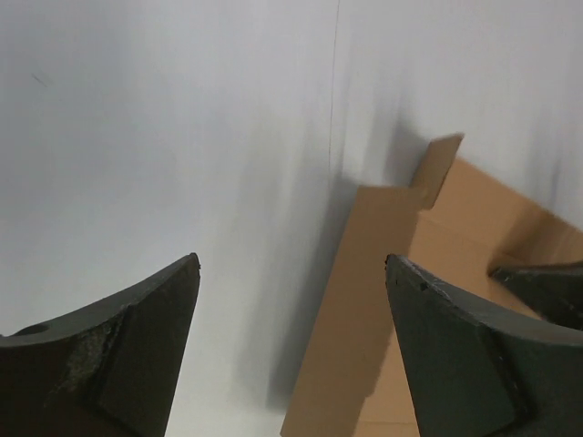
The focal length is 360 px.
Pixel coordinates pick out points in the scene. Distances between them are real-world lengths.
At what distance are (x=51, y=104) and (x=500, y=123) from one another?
0.348 m

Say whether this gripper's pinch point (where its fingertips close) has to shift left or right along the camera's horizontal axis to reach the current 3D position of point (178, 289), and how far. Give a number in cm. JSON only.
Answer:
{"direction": "left", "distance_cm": 3.9}

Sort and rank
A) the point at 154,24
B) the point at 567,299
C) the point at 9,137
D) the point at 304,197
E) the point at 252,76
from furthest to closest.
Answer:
the point at 567,299 > the point at 304,197 > the point at 252,76 > the point at 154,24 > the point at 9,137

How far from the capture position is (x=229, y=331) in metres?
0.231

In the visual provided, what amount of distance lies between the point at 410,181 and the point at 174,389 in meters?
0.231

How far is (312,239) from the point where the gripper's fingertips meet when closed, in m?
0.103

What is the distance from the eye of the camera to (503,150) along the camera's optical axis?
336mm

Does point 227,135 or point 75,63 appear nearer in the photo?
point 75,63

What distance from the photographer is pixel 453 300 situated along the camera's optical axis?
9.4 centimetres

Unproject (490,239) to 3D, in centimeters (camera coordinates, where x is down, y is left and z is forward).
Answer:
(1.8, -19.0, 34.4)

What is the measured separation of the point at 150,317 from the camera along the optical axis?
0.330ft

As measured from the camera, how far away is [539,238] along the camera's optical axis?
383 millimetres

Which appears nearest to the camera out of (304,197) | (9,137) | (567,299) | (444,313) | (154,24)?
(444,313)

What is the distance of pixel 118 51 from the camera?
7.08 inches

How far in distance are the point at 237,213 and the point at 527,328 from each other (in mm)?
173

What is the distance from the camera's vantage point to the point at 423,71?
27.5cm

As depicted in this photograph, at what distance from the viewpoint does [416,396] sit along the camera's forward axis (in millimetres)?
114

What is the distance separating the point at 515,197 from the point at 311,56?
9.94 inches

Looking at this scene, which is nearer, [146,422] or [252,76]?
[146,422]

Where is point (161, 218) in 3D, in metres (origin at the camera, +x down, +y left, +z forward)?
(-0.002, 0.075, 0.202)

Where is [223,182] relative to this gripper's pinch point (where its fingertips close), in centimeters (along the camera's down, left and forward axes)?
(-4.1, 4.1, 6.6)

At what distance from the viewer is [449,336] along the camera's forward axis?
8.9cm

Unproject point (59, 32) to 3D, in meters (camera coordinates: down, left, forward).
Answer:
(-0.090, 0.112, 0.168)

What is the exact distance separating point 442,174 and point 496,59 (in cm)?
14.9

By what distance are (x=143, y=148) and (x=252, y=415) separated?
0.631 ft

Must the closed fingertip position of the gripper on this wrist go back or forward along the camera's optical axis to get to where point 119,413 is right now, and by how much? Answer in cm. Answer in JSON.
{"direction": "back", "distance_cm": 6.6}

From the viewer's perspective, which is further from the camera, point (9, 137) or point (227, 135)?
point (227, 135)
